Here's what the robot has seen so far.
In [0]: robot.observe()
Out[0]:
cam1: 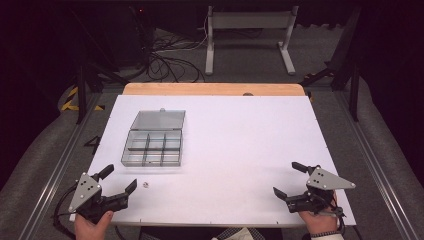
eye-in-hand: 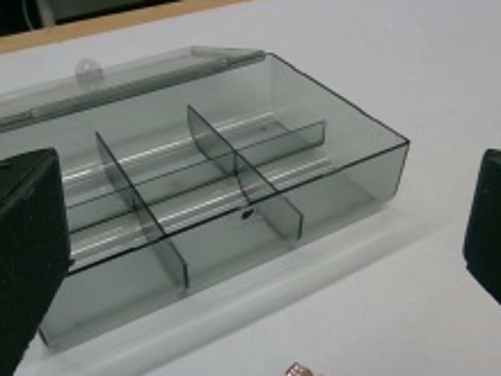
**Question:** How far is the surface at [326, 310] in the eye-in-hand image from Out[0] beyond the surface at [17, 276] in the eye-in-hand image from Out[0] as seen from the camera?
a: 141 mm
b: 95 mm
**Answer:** a

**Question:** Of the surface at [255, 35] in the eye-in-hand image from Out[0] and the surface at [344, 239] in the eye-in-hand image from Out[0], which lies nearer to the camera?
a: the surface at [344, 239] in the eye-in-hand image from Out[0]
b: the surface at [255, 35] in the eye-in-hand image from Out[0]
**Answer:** a

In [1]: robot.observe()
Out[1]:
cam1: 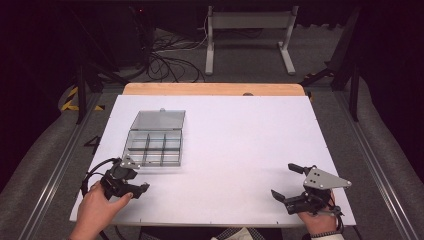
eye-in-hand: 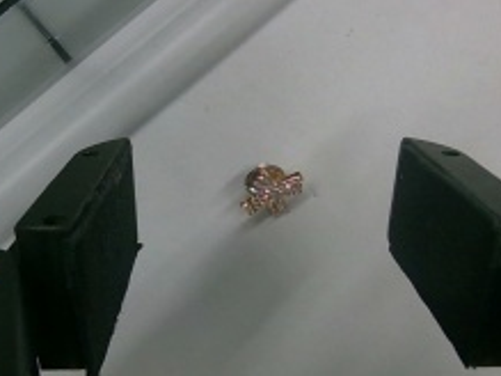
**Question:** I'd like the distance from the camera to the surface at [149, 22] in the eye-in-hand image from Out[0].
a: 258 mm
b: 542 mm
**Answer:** b

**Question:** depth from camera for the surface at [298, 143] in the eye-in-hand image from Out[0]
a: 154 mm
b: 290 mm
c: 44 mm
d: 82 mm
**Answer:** b

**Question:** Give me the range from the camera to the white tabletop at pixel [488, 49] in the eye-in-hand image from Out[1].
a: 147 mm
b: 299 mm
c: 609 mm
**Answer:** a

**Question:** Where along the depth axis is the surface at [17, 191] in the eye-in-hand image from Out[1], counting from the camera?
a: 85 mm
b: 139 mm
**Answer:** b

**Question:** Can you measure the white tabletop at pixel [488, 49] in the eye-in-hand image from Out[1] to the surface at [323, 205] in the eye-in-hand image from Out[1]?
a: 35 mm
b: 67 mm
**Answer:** b

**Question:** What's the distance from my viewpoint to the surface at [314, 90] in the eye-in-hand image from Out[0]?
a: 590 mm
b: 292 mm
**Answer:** b

